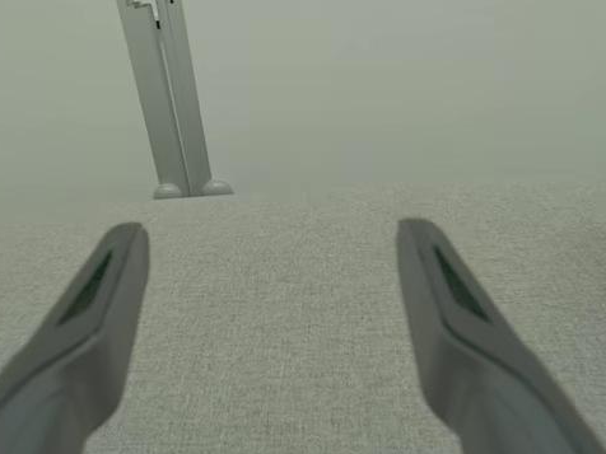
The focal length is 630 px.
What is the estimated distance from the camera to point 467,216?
0.413 m

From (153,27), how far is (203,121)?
0.129 meters

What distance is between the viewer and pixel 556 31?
69.7cm

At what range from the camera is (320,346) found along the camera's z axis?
309 millimetres

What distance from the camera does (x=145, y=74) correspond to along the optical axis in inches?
29.25

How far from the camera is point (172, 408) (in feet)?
0.920

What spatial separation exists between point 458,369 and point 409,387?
207 mm

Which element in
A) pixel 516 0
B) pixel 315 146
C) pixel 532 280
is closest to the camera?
pixel 532 280

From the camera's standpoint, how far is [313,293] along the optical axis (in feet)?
1.139

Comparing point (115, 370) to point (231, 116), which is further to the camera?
point (231, 116)

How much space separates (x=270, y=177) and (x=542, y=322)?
1.715ft

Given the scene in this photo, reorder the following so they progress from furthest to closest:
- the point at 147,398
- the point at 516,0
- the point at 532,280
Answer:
the point at 516,0
the point at 532,280
the point at 147,398

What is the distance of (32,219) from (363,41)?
421 millimetres

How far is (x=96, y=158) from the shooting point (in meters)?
0.803

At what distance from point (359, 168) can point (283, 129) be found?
107 mm

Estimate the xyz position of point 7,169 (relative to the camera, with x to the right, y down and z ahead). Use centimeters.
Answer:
(-40.2, -7.7, 81.6)

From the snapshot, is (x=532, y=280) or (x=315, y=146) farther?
(x=315, y=146)

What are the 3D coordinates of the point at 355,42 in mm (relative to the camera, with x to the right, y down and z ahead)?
(59, -210, 711)

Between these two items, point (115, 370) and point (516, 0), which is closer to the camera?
point (115, 370)

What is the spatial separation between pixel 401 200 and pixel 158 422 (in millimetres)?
244

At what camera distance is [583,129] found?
29.58 inches

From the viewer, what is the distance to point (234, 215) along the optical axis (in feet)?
1.457

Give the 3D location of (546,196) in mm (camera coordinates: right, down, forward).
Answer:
(161, -21, 433)
